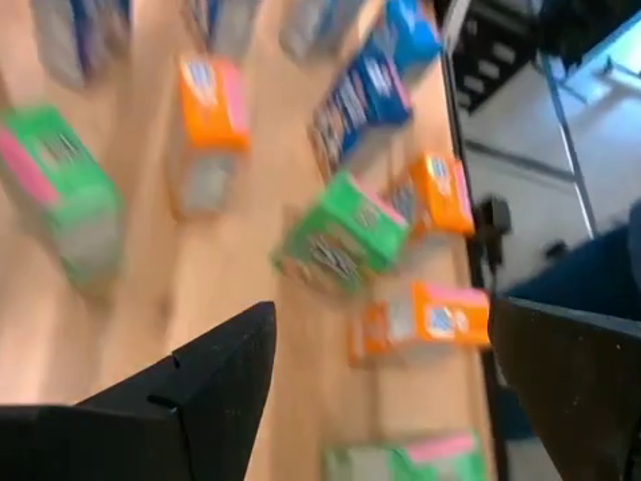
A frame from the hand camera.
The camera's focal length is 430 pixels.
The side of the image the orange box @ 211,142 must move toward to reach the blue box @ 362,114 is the right.
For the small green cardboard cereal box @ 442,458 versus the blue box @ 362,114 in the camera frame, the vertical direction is down.
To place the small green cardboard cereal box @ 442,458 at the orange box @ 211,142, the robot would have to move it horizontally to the left in the image.
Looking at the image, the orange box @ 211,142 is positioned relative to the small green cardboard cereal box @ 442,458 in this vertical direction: up.
